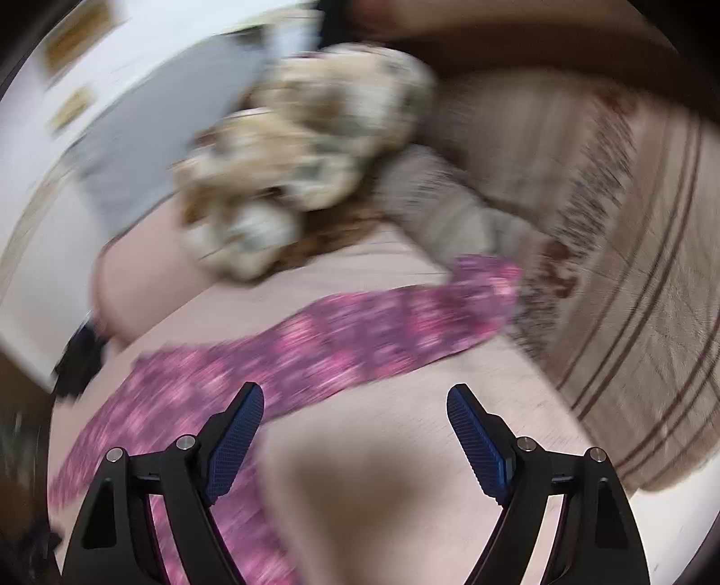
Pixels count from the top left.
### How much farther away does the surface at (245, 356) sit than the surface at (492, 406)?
Roughly 11.3 centimetres.

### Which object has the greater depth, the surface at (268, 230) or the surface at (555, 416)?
The surface at (268, 230) is farther.

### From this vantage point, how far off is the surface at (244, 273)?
Its depth is about 47.0 centimetres.

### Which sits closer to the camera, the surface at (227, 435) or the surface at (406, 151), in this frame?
The nearer one is the surface at (227, 435).

